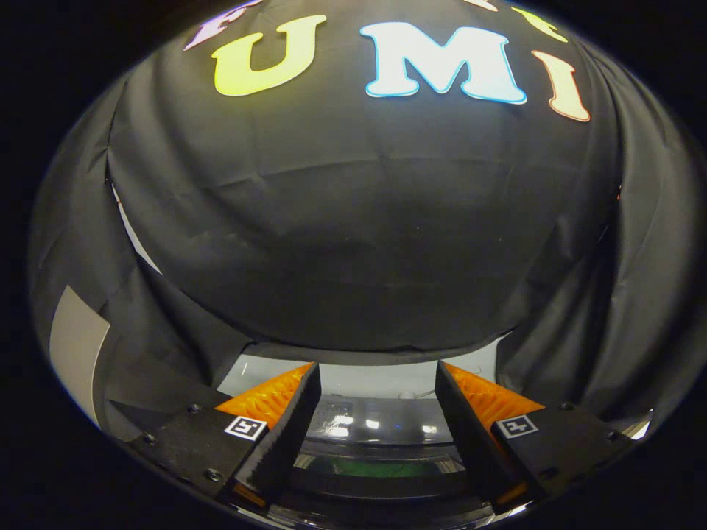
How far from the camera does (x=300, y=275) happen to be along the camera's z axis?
0.715 m

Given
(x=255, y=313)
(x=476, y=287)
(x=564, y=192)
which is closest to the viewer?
(x=564, y=192)

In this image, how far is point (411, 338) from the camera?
909 mm

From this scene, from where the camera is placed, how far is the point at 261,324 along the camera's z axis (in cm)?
89.2

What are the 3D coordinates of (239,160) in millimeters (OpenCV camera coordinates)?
(-299, -301, 497)

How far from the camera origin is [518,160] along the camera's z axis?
1.341 feet

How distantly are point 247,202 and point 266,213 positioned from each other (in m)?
0.068

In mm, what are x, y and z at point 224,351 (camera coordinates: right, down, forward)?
(-625, 458, 931)

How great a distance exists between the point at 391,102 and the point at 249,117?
1.108 feet

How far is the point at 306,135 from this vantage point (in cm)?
45.7

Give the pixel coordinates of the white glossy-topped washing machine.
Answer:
[375, 423]

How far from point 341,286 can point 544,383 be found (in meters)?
0.923

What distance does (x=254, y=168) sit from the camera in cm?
51.3

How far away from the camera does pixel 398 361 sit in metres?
0.946

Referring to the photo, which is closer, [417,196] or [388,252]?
[417,196]

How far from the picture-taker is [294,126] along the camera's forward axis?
0.443 metres

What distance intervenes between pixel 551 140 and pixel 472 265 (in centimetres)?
49.1

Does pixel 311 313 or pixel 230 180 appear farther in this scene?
pixel 311 313
